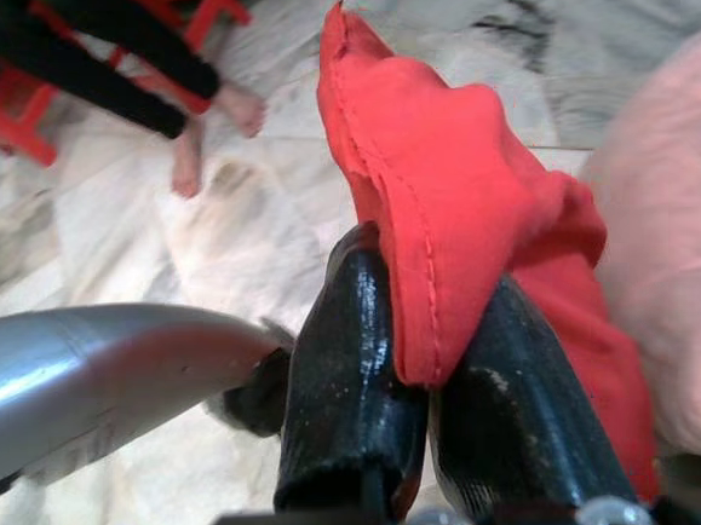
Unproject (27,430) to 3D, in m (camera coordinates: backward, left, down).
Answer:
(-0.239, 0.156, 0.081)

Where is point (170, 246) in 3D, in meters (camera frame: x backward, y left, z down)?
(-1.085, 0.398, -0.036)

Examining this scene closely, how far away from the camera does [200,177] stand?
113.2cm

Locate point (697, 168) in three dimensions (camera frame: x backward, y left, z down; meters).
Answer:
(-0.424, -0.303, -0.082)

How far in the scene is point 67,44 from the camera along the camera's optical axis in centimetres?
92.5

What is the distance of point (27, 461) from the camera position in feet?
0.818

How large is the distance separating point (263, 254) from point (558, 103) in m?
0.596

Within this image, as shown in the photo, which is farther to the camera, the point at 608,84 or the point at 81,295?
the point at 81,295

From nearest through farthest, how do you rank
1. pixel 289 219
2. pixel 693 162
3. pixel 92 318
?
pixel 92 318 → pixel 693 162 → pixel 289 219

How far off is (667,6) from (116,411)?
0.967m

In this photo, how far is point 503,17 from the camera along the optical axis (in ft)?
3.019

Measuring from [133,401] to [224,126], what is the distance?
982 millimetres

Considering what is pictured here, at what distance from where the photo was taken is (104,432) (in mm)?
288

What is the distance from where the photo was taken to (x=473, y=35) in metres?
0.935

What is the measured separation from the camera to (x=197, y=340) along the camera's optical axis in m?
0.338

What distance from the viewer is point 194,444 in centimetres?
85.9

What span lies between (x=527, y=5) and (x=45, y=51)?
2.924 feet

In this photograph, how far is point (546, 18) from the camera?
0.877 meters

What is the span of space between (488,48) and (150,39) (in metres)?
0.678

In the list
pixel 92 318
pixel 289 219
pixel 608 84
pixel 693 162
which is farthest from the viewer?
pixel 289 219

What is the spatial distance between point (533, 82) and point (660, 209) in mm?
499

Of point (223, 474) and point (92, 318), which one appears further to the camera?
point (223, 474)

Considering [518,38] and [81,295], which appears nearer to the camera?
[518,38]
